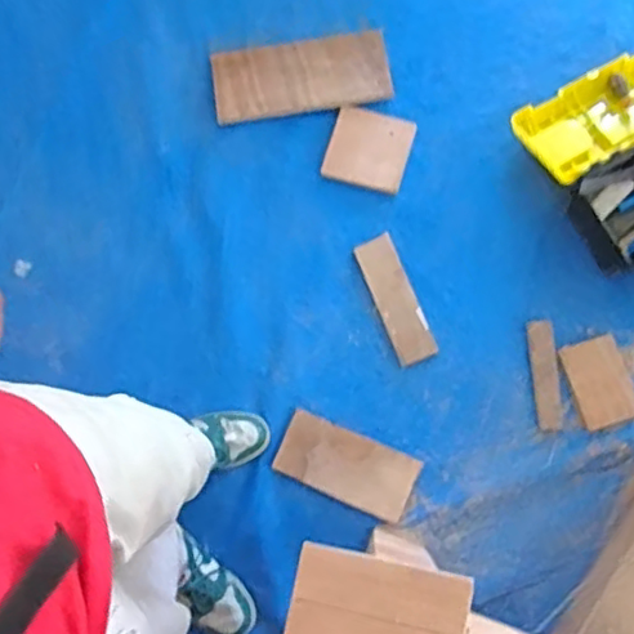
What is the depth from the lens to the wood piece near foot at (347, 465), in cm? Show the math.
Opposite edges: (282, 438), (411, 494)
Real size parallel to the image plane ≈ 26.9 cm
Size in the image = √((411 - 282)² + (494 - 438)²) = 141 px
Focal length ≈ 750 px
Distance from the camera = focal length × real size / size in the image = 750 × 26.9 / 141 = 143.1 cm
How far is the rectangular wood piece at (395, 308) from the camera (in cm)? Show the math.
Opposite edges: (369, 240), (421, 361)
Real size parallel to the image plane ≈ 26.5 cm
Size in the image = √((421 - 369)² + (361 - 240)²) = 132 px
Distance from the camera = focal length × real size / size in the image = 750 × 26.5 / 132 = 150.6 cm
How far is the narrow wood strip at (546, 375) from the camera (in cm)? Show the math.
Opposite edges: (538, 319), (552, 432)
Real size parallel to the image plane ≈ 22.5 cm
Size in the image = √((552 - 538)² + (432 - 319)²) = 114 px
Distance from the camera = focal length × real size / size in the image = 750 × 22.5 / 114 = 148.0 cm
